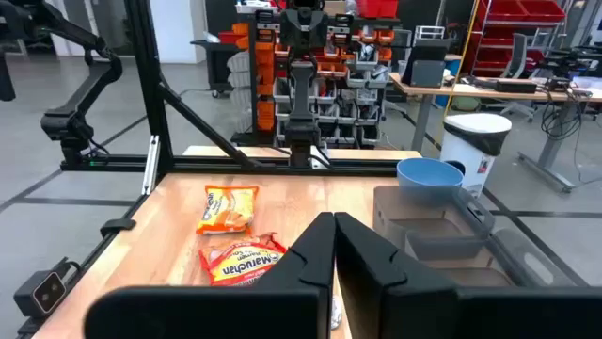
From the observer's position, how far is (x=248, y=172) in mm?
818

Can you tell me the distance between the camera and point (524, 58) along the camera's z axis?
3.675 metres

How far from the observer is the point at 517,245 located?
490 millimetres

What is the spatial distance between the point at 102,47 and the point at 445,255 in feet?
2.880

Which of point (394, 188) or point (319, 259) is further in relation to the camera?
point (394, 188)

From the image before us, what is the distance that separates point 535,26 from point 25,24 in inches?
213.51

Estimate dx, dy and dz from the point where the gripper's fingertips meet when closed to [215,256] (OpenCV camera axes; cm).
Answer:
(-15.3, 12.2, 38.8)

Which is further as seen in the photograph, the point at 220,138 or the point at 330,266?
the point at 220,138

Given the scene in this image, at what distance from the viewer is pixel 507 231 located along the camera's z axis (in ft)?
1.662

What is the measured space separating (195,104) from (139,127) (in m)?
0.907

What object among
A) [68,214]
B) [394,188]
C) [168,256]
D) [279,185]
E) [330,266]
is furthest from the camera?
[68,214]

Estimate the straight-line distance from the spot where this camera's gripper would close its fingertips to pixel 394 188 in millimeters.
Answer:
563

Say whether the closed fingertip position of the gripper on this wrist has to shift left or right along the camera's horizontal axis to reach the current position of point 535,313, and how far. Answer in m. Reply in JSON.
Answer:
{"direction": "right", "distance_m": 0.016}

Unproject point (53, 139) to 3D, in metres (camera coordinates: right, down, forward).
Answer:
(-0.627, -0.078, 0.753)

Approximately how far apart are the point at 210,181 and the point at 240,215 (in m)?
0.225

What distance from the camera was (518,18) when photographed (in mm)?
4093

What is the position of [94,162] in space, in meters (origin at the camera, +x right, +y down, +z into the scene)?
(-0.564, -0.023, 0.813)

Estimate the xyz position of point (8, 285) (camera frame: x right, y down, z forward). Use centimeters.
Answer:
(-143.3, 55.9, 146.6)

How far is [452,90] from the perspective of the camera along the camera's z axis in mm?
2195

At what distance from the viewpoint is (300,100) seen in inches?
29.70

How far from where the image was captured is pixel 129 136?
3.138 metres

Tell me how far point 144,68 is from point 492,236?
0.789 meters

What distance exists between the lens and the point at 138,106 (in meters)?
3.907

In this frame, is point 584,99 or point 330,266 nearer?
point 330,266

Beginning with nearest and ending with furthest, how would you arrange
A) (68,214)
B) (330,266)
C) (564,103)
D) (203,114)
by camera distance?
1. (330,266)
2. (68,214)
3. (564,103)
4. (203,114)

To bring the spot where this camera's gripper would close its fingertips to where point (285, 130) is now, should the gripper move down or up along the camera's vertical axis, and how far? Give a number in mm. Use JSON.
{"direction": "up", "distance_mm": 123}

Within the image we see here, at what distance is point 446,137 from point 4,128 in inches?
169.69
